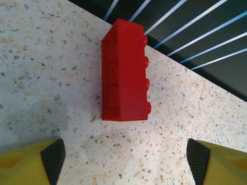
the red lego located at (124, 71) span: 6.4 centimeters.
